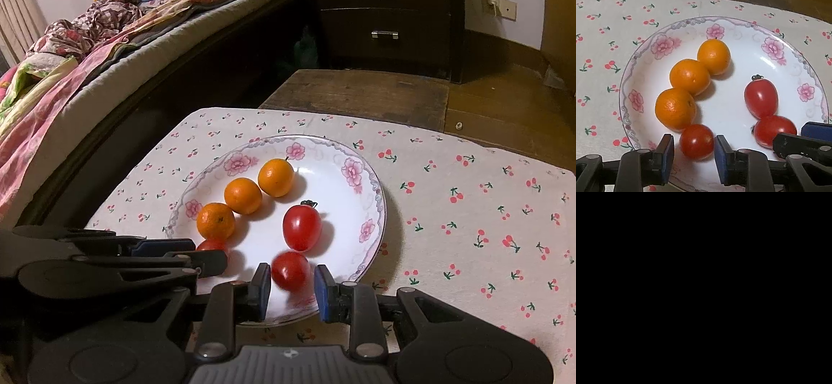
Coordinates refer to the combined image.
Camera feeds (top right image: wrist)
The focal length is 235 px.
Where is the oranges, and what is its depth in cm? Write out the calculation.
Location: (690, 77)
Edges: (672, 68), (709, 84)
Size in the image = sqrt((709 - 672)**2 + (84 - 68)**2) = 40 px
True size ~ 3.6 cm
Depth = focal length * true size / size in the image = 235 * 3.6 / 40 = 21.1 cm
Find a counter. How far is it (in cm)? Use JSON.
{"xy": [711, 7], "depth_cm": 29.7}
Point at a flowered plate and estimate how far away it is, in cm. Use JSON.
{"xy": [815, 76], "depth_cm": 21.3}
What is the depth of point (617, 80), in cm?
23.0
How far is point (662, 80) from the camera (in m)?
0.222
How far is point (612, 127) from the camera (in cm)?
20.1
